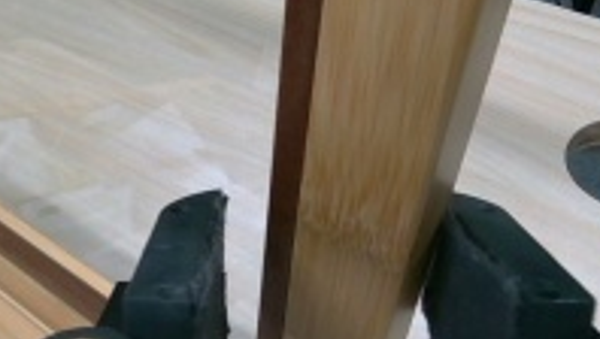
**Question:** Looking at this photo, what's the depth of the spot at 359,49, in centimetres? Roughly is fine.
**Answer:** 7 cm

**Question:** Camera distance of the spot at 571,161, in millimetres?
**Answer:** 297 mm

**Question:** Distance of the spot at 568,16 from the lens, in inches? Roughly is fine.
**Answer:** 14 in

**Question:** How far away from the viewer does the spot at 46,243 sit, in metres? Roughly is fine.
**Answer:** 0.18 m

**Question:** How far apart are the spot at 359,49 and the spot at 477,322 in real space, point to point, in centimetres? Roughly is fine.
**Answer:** 4 cm

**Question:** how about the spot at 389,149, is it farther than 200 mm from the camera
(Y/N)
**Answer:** N

